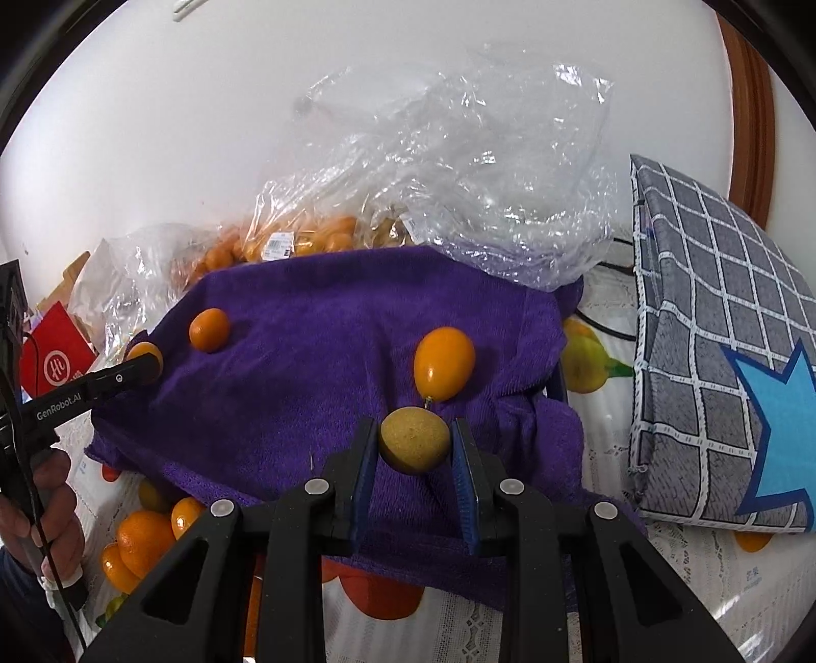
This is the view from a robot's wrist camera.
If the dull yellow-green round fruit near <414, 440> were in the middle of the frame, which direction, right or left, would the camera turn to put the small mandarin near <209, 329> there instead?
left
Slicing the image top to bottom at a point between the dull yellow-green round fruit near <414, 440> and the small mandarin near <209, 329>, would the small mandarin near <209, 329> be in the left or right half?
left
